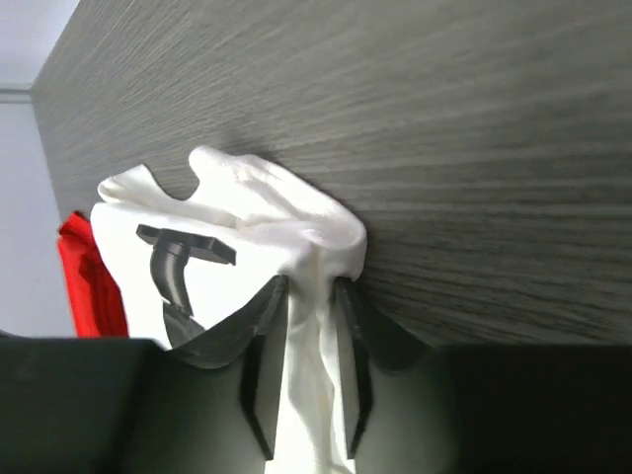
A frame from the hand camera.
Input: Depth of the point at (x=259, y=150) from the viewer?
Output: 7.0 in
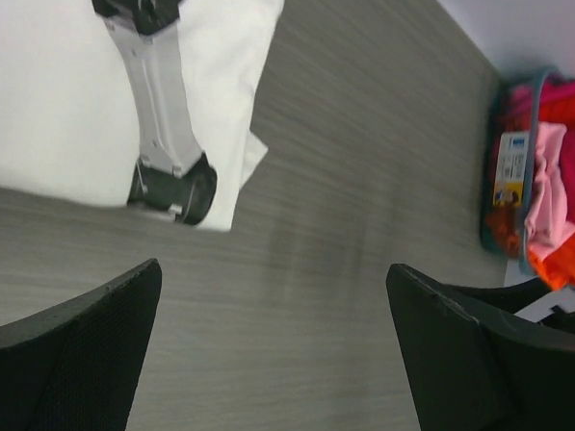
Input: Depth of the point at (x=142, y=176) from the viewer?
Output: 9.7 in
